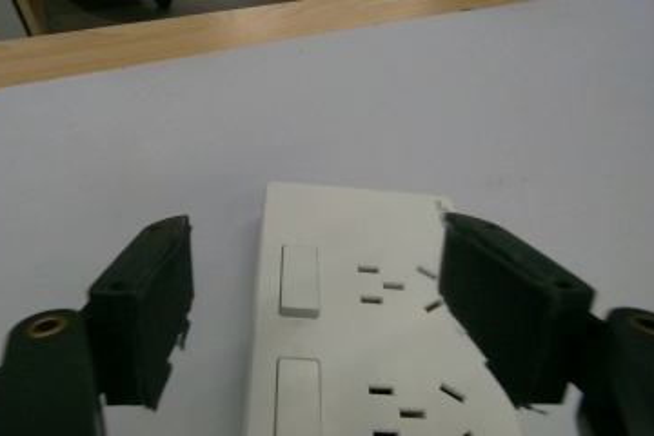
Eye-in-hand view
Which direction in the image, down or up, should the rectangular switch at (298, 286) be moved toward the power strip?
down
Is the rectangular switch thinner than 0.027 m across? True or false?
true
